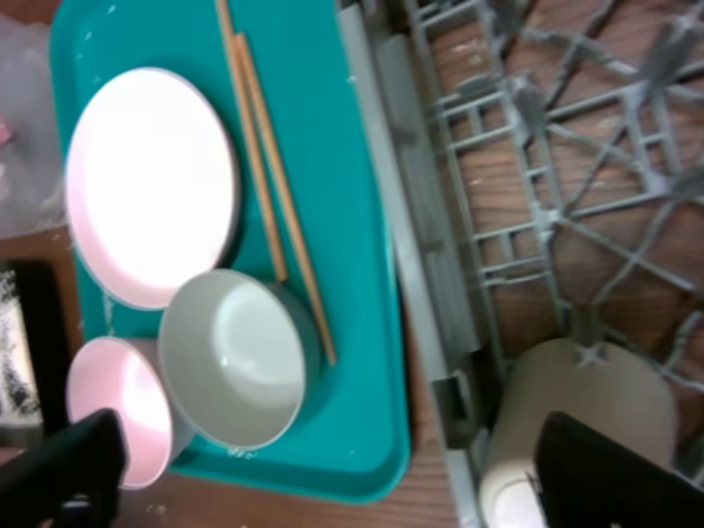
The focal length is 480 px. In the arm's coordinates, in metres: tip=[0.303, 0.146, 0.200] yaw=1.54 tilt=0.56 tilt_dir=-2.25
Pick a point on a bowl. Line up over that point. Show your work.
Bowl: pixel (239, 343)
Going straight down, the gripper lands at: (469, 308)
Offset right in the image ≈ -0.179 m
Offset up in the image ≈ -0.054 m
Image right, in the arm's axes = (cos(yaw), sin(yaw)) = (cos(1.54), sin(1.54)) = (0.031, 1.000)
Image up, in the arm's axes = (-sin(yaw), cos(yaw)) = (-1.000, 0.031)
Move = offset right × image right + offset up × image up = -0.179 × (0.031, 1.000) + (-0.054) × (-1.000, 0.031) = (0.048, -0.181) m
Goal = tip + move = (0.303, 0.146) + (0.048, -0.181) = (0.351, -0.035) m
Length of the move = √(0.048² + (-0.181)²) = 0.187 m
Already lined up (within 0.02 m)? 0.187 ≥ 0.02, so no
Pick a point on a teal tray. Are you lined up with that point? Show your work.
Teal tray: pixel (338, 461)
Going straight down, the gripper lands at: (469, 308)
Offset right in the image ≈ -0.099 m
Offset up in the image ≈ -0.130 m
Image right, in the arm's axes = (cos(yaw), sin(yaw)) = (cos(1.54), sin(1.54)) = (0.031, 1.000)
Image up, in the arm's axes = (-sin(yaw), cos(yaw)) = (-1.000, 0.031)
Move = offset right × image right + offset up × image up = -0.099 × (0.031, 1.000) + (-0.130) × (-1.000, 0.031) = (0.127, -0.103) m
Goal = tip + move = (0.303, 0.146) + (0.127, -0.103) = (0.430, 0.043) m
Length of the move = √(0.127² + (-0.103)²) = 0.164 m
Lined up (within 0.02 m)? 0.164 ≥ 0.02, so no
